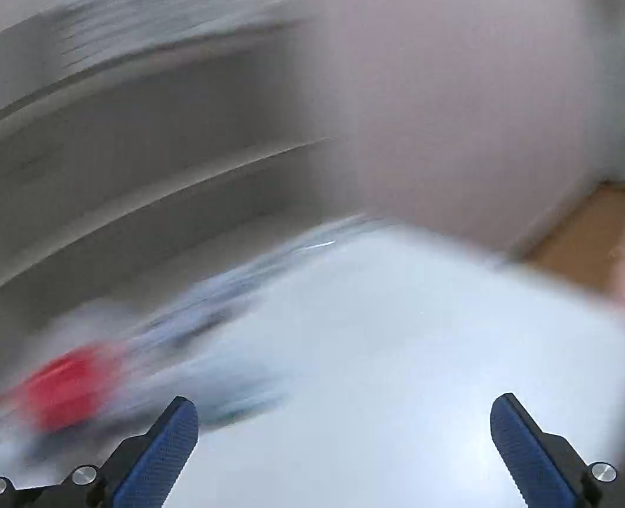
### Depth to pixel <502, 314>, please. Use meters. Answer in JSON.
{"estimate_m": 0.314}

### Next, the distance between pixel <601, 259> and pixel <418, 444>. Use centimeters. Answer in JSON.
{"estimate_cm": 172.6}

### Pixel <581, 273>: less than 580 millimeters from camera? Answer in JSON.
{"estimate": false}

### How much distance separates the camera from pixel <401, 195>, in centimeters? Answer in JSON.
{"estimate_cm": 91.5}

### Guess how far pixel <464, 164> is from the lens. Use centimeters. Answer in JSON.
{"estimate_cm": 102.9}

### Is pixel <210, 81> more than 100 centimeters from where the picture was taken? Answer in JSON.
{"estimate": false}

